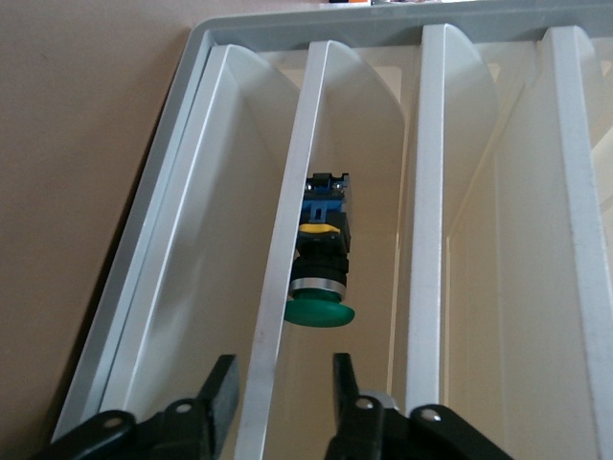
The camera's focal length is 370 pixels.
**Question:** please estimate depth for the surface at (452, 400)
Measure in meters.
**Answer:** Maybe 0.407 meters.

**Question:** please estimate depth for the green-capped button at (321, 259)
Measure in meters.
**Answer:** Maybe 0.185 meters.

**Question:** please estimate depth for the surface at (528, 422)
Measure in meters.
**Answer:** Maybe 0.188 meters.

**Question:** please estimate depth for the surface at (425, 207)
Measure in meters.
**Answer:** Maybe 0.168 meters.

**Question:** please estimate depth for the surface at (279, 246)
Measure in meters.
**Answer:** Maybe 0.179 meters.

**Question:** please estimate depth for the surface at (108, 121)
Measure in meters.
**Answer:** Maybe 0.181 meters.

